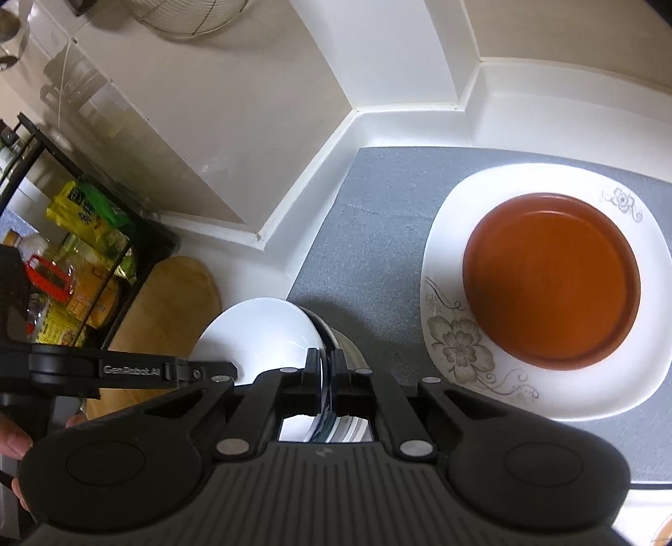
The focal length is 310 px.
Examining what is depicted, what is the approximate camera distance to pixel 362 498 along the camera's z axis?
1.68 inches

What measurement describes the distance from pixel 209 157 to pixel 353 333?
8.03 inches

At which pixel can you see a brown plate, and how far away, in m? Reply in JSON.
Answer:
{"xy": [550, 277], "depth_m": 0.196}

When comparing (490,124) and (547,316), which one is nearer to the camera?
(547,316)

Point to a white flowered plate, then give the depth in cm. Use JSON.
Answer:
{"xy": [542, 395], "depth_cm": 15.4}

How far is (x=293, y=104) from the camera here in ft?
0.99

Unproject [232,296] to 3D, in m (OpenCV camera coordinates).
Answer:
(-0.118, 0.018, 0.374)

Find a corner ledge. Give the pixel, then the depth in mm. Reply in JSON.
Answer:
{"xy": [294, 193], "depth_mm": 332}

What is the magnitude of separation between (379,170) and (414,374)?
9.22 inches

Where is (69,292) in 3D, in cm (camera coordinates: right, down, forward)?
(-42.6, 1.7, 38.5)

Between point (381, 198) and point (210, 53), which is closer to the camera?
point (210, 53)

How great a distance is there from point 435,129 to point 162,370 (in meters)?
0.37

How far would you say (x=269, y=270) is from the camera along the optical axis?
0.36m

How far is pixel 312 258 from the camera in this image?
327mm

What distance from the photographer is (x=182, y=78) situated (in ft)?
0.66

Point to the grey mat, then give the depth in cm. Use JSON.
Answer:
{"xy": [370, 219], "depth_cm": 32.0}

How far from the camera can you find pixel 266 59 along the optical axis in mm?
256

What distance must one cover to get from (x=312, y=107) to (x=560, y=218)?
286mm

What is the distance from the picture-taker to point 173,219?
0.46 m

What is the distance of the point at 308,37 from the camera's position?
282 millimetres

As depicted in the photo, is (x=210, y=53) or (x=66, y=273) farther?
(x=66, y=273)
